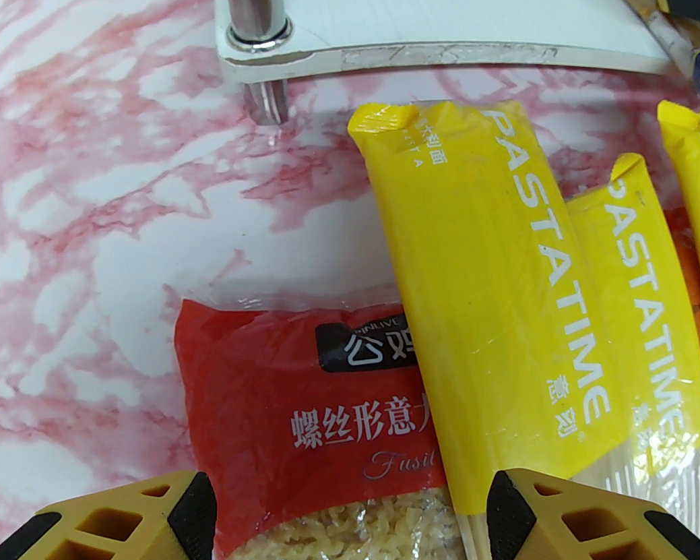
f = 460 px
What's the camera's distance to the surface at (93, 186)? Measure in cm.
22.2

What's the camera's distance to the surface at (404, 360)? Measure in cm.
16.3

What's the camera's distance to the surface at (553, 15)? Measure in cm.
20.2

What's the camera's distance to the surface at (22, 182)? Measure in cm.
22.0

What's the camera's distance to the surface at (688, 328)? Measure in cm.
17.1

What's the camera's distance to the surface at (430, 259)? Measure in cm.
15.1

